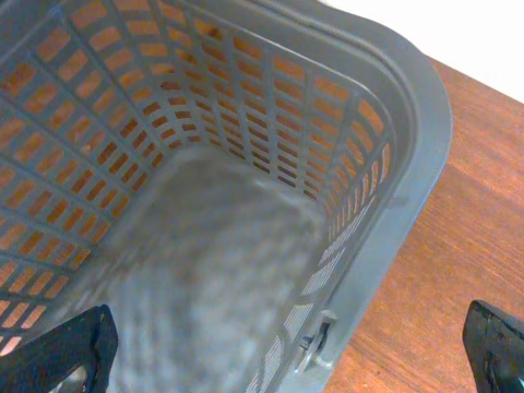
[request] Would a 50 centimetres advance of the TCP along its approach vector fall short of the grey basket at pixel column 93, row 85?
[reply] No.
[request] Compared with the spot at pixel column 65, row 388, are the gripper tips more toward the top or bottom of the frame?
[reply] Top.
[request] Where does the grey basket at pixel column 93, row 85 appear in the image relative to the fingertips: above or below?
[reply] Above.
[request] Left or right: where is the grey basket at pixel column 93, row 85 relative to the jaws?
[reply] Left.
